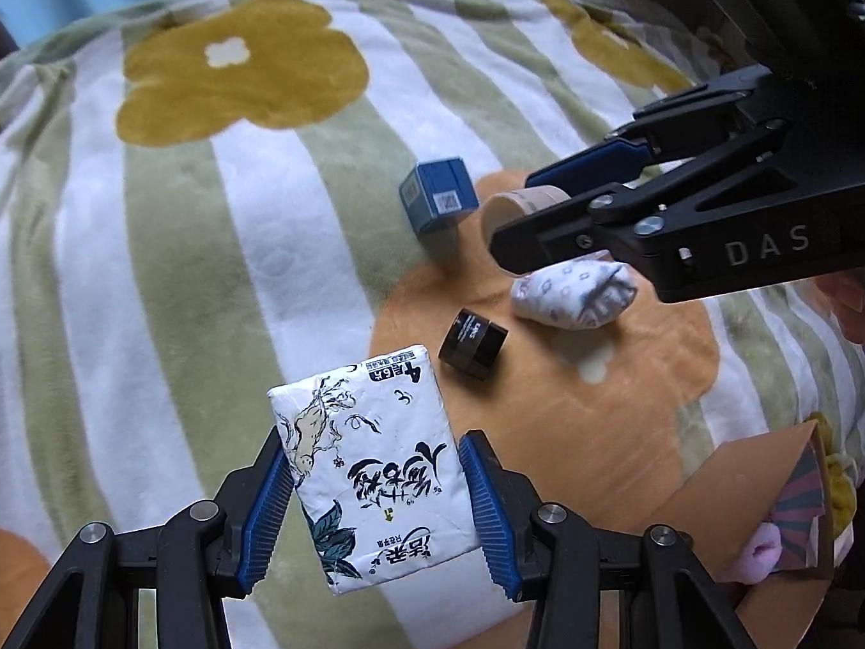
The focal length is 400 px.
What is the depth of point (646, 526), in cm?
20.6
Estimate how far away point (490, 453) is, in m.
0.10
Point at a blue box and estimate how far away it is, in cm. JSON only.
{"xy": [438, 195], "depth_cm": 22.7}
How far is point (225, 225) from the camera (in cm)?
23.6
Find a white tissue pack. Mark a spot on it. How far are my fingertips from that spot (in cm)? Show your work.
Where the fingertips would meet: pixel (379, 441), depth ≈ 13.1 cm
White tissue pack: pixel (373, 472), depth ≈ 9.6 cm
Ahead = object depth - fingertip depth = 9.6 - 13.1 = -3.5 cm
Right of the fingertips ≈ -0.2 cm
Down from the fingertips ≈ -0.1 cm
Distance = √(ahead² + right² + down²) = √((-3.5)² + (-0.2)² + (-0.1)²) = 3.5 cm
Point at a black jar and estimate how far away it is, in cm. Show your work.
Position in the image: (473, 352)
Edge pixels: (460, 372), (487, 319)
Span in the image = √((487 - 460)² + (372 - 319)²) = 59 px
True span ≈ 3.5 cm
Depth = focal length × true span / span in the image = 400 × 3.5 / 59 = 23.7 cm
